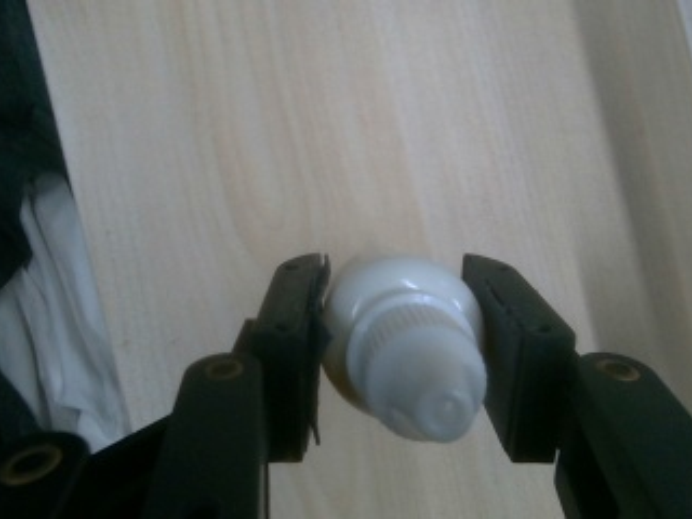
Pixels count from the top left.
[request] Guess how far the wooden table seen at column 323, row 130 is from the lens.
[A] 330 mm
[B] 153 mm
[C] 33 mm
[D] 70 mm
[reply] B
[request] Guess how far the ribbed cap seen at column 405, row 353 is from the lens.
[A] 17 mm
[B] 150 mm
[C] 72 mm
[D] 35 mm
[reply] C
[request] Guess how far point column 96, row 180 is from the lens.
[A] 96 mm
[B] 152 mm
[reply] B
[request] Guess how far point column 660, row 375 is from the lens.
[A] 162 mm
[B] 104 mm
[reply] A
